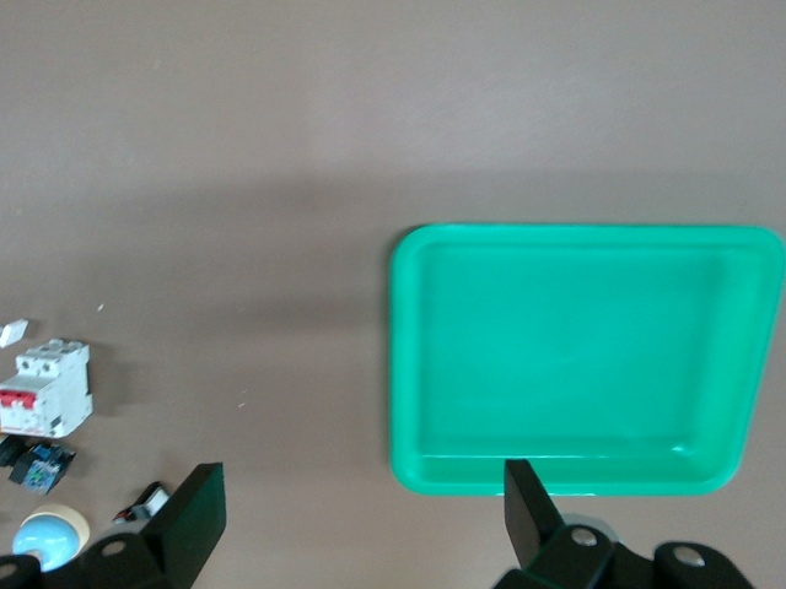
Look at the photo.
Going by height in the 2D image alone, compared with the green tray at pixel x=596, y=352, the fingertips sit lower.
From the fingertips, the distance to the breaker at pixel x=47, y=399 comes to 14.7 in.
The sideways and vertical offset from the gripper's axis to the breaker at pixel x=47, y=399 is 11.2 in to the left and 2.2 in down.
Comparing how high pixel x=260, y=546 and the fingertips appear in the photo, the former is lower.
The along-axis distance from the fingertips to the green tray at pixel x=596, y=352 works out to 11.0 in.
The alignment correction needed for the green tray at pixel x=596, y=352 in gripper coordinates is 8.0 in to the right and 1.0 in down.
